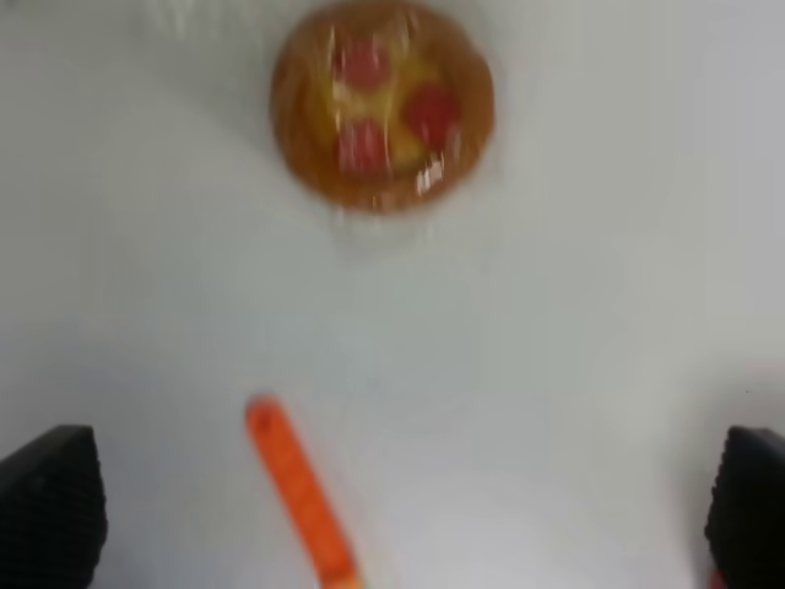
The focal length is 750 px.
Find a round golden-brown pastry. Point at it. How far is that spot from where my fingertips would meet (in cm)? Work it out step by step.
Where the fingertips would meet: at (410, 480), depth ≈ 12.0 cm
Round golden-brown pastry: at (383, 97), depth ≈ 24.4 cm
Ahead = object depth - fingertip depth = 24.4 - 12.0 = 12.4 cm
Right of the fingertips ≈ -0.6 cm
Down from the fingertips ≈ -9.4 cm
Total distance = √(ahead² + right² + down²) = √(12.4² + (-0.6)² + (-9.4)²) = 15.6 cm
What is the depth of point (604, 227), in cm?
27.9
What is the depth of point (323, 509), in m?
0.279
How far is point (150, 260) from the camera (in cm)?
26.9
